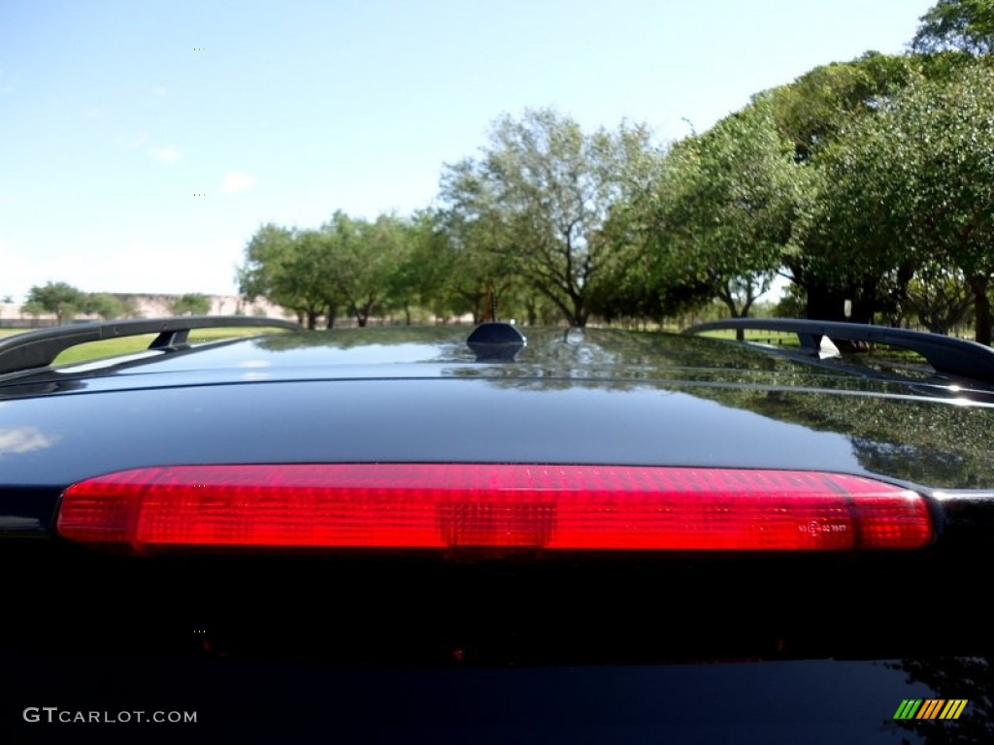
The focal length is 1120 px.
camera range to the red brake light lens:
19.0 in.
camera range to the point at [846, 618]:
19.4 in.
camera range to the point at [372, 584]:
19.3 in.
camera range to the point at [146, 495]:
19.3 in.
camera range to the point at [707, 531]:
18.8 in.
